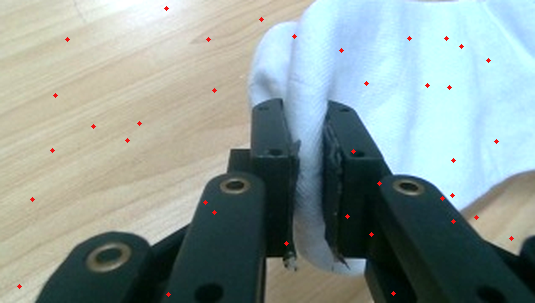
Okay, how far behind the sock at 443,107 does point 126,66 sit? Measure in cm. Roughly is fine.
5 cm
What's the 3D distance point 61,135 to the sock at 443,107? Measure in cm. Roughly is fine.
18 cm
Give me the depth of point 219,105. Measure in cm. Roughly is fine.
20 cm
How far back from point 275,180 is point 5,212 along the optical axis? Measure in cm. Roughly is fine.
8 cm
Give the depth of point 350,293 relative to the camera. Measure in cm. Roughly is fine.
16 cm
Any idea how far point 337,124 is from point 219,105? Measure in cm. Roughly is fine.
11 cm
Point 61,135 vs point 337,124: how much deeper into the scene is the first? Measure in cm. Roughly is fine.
9 cm
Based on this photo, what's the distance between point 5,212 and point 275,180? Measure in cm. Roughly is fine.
15 cm
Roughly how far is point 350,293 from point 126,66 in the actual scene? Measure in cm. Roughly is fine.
16 cm
